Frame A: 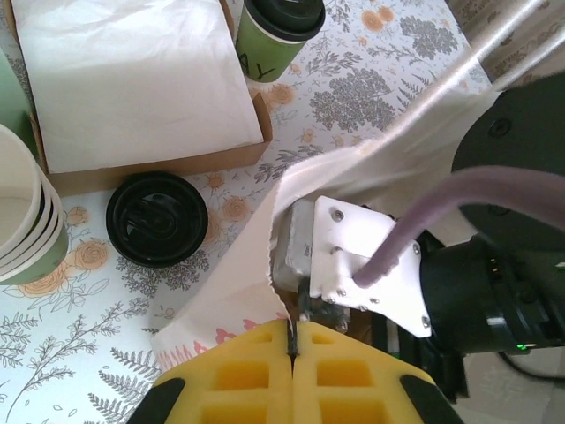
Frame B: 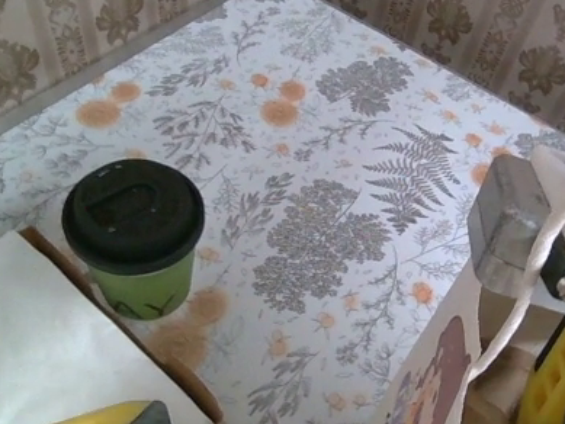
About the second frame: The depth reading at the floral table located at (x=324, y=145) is 59.8 centimeters.
